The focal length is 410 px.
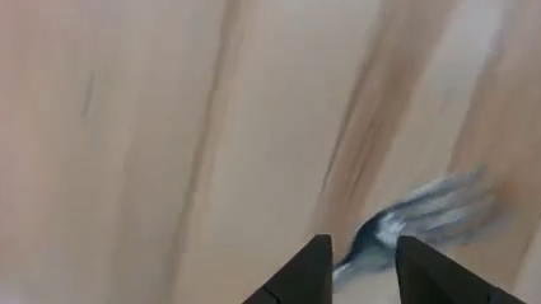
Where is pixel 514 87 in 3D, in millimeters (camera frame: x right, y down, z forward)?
(90, -24, 143)

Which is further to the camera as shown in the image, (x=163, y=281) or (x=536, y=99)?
(x=163, y=281)

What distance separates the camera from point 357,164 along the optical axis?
164 millimetres

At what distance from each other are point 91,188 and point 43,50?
63 millimetres

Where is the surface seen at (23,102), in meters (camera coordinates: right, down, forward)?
(-0.109, -0.022, 0.203)

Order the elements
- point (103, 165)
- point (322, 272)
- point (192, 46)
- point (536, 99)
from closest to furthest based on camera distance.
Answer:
point (322, 272) < point (536, 99) < point (192, 46) < point (103, 165)

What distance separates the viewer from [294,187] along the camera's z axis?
17.3 centimetres

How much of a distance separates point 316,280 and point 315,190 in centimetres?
9.6

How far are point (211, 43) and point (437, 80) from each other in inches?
3.55

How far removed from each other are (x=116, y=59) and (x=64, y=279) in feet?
0.364

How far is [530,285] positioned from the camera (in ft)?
0.493

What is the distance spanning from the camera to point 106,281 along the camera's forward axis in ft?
0.677

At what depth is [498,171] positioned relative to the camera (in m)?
0.148

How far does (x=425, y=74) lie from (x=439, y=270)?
0.310ft

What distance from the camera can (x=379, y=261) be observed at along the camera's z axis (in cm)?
16.7

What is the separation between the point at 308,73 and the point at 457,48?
0.057 m

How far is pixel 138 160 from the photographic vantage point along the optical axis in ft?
0.627

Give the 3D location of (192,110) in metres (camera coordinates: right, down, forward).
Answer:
(-0.032, -0.017, 0.180)

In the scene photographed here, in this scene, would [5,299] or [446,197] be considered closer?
[446,197]

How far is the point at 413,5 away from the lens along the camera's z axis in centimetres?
14.9

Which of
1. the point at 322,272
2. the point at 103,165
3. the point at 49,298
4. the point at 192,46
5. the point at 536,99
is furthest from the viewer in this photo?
the point at 49,298

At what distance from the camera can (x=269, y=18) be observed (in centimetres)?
16.6

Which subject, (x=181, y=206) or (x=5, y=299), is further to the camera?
(x=5, y=299)
